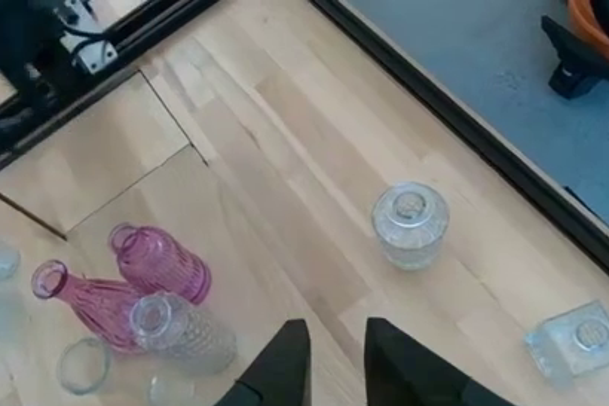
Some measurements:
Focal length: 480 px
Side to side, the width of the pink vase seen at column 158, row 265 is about 5.9 cm.
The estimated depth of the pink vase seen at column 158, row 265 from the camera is 44.4 cm.
